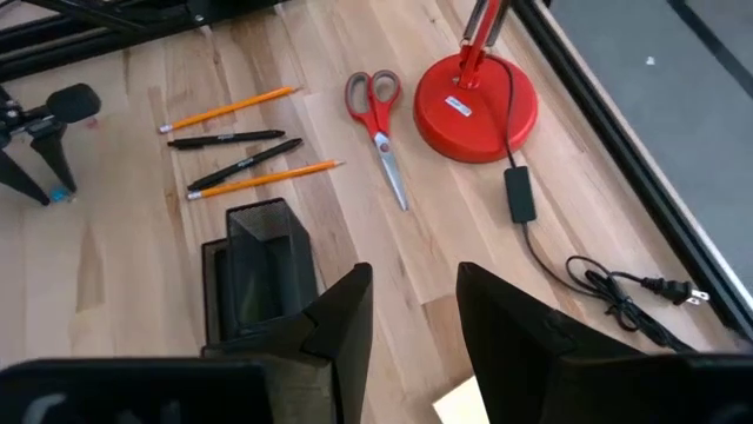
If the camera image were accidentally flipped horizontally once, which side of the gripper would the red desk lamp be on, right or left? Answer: left
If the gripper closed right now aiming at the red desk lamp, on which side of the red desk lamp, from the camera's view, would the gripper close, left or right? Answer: left
